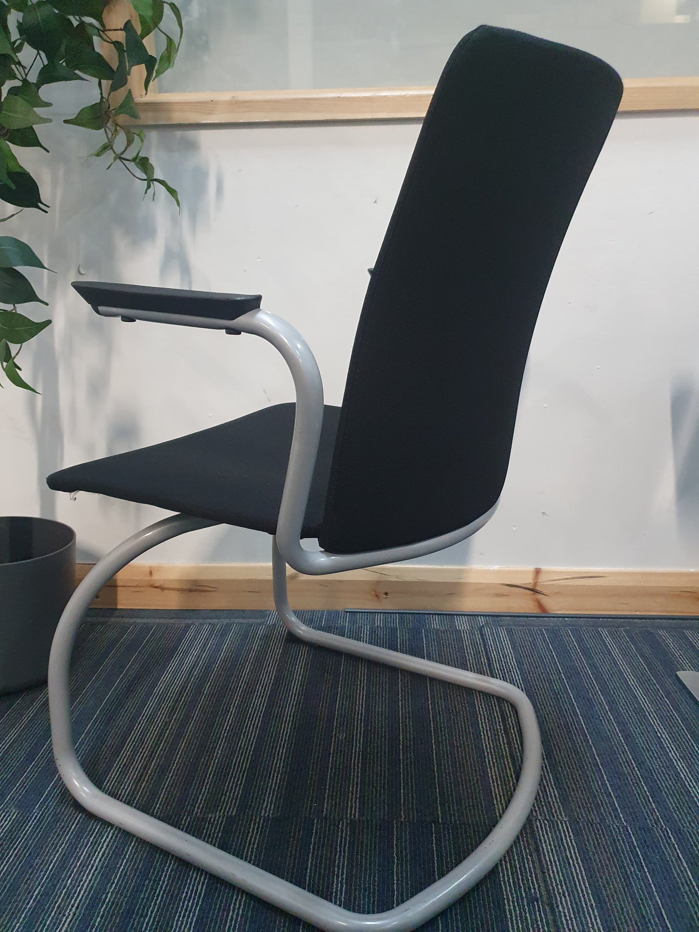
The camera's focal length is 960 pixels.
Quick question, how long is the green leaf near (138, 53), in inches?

4.7

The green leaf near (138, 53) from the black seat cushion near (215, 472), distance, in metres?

0.741

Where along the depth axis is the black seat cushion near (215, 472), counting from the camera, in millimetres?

1391

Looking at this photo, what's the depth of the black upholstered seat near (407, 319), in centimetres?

115.3

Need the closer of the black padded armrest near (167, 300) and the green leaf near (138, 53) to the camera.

black padded armrest

